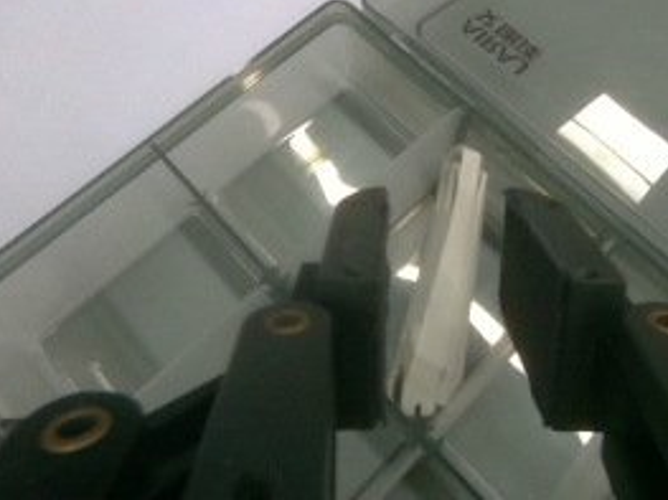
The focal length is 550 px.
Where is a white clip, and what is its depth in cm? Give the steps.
Pixel: (440, 282)
Edges: (416, 418), (482, 154)
Size in the image = √((482 - 416)² + (418 - 154)²) = 272 px
Physical size ≈ 6.9 cm
Distance from the camera = focal length × physical size / size in the image = 550 × 6.9 / 272 = 14.0 cm
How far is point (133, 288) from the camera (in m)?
0.16
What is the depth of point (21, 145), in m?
0.18
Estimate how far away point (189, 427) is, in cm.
6.4
